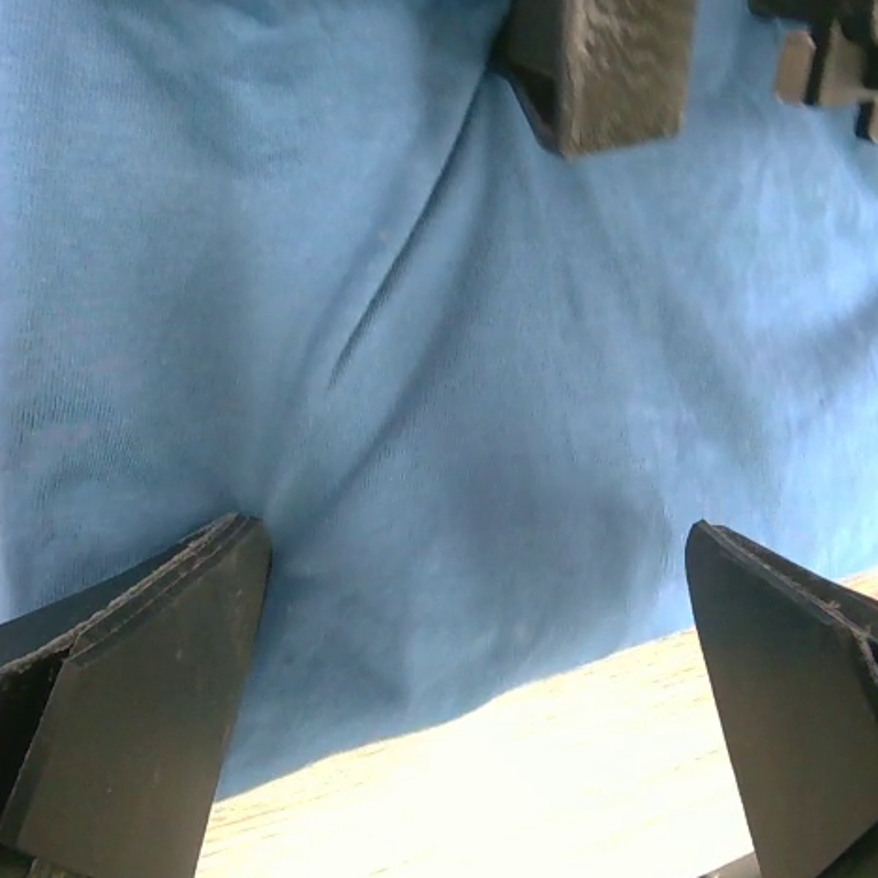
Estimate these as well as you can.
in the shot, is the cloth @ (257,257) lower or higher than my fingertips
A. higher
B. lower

A

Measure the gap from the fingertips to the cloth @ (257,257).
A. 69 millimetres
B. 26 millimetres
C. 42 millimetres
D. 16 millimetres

A

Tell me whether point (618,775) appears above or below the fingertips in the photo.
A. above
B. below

B

